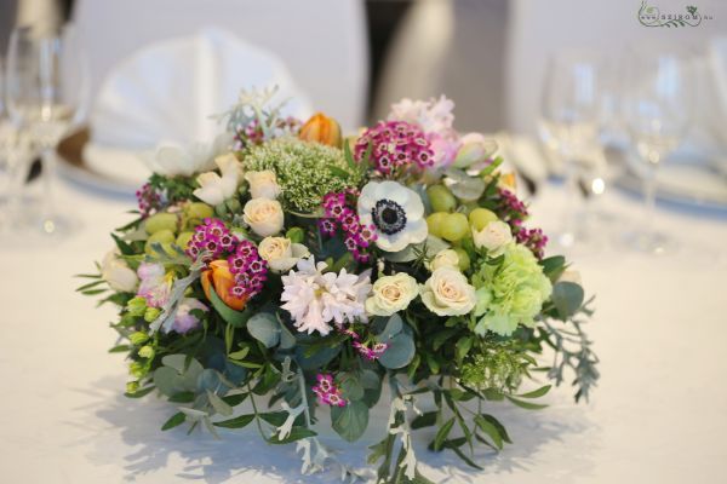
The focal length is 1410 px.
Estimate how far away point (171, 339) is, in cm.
97.5
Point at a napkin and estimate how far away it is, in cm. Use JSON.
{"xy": [178, 96], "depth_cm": 160.0}
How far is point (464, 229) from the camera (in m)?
0.974
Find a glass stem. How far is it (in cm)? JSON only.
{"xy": [570, 200], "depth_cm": 145.4}
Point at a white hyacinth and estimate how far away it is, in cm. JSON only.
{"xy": [324, 297], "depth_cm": 92.1}
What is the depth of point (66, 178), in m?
1.556
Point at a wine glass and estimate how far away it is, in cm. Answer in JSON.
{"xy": [656, 125], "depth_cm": 135.0}
